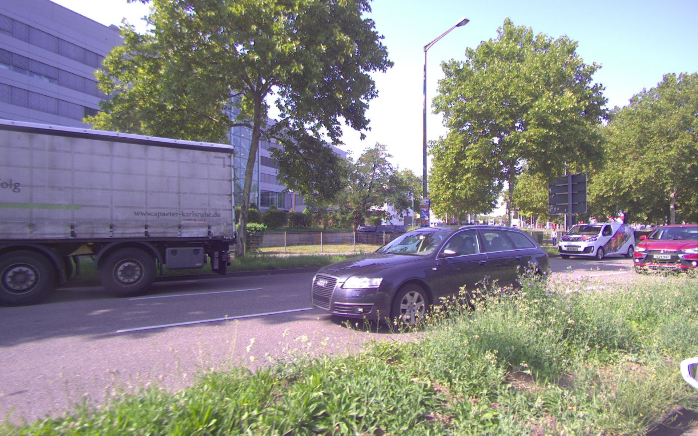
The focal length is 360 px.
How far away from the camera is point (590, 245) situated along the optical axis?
707 inches

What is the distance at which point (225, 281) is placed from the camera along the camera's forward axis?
9.61 m

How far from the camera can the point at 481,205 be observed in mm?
50087

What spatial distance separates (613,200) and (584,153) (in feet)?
64.8

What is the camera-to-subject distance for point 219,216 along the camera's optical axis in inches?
349

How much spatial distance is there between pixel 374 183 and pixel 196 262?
2508cm

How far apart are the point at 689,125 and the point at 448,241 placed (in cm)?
3525

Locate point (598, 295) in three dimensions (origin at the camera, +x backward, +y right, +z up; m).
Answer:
(-5.10, 3.51, -1.03)

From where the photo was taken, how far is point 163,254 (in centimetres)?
828

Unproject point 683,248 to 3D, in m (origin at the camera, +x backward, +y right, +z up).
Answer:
(-11.04, 10.23, -0.83)

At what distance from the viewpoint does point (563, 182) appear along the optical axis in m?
25.5

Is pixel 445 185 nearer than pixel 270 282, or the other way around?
pixel 270 282

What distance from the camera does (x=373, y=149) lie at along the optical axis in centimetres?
3159

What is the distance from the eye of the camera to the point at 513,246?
6.95 metres

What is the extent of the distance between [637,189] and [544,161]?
676 inches

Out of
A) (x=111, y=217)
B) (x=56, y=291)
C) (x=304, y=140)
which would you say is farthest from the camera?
(x=304, y=140)

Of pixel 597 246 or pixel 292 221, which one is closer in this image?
pixel 597 246

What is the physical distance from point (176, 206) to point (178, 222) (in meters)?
0.35

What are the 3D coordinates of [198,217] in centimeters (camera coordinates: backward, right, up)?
(-859, -368, 7)

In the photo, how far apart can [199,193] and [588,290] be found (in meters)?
7.97

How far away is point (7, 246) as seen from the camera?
285 inches

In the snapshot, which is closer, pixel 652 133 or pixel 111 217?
pixel 111 217

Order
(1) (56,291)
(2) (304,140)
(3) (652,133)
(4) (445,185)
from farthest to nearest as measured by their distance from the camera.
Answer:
(3) (652,133) → (4) (445,185) → (2) (304,140) → (1) (56,291)
